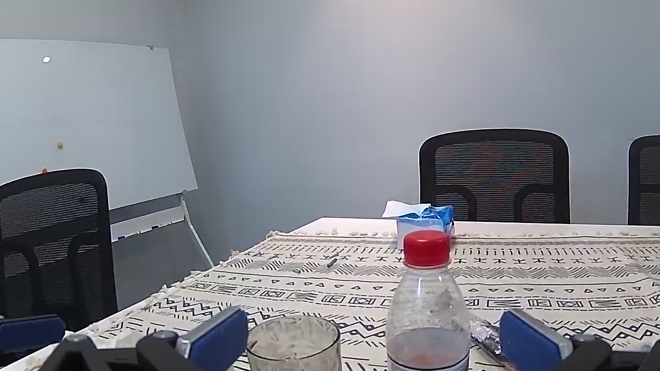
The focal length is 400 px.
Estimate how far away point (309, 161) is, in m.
2.015
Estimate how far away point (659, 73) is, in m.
1.326
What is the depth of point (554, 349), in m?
0.092
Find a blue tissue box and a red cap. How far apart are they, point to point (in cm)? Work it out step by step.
Blue tissue box: pixel (432, 218), depth ≈ 80.9 cm
Red cap: pixel (427, 247), depth ≈ 26.6 cm
Offset in the image plane ≈ 8.7 cm
Depth offset = 80.9 - 26.6 = 54.3 cm
Distance = sqrt(offset in the image plane^2 + depth offset^2) = sqrt(8.7^2 + 54.3^2) = 55.0 cm
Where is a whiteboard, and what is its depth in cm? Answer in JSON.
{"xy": [102, 99], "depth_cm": 157.6}
